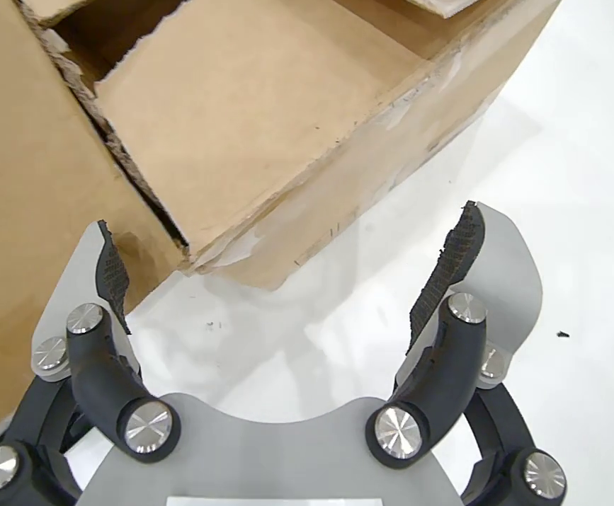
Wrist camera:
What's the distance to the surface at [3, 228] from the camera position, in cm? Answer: About 14.2 centimetres
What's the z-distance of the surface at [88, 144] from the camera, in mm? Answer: About 142 millimetres
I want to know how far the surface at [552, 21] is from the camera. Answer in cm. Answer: About 28.0 centimetres
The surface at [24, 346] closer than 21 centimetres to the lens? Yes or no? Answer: Yes
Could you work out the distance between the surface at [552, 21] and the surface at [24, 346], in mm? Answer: About 452 millimetres
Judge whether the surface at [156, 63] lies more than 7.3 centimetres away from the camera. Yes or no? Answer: Yes
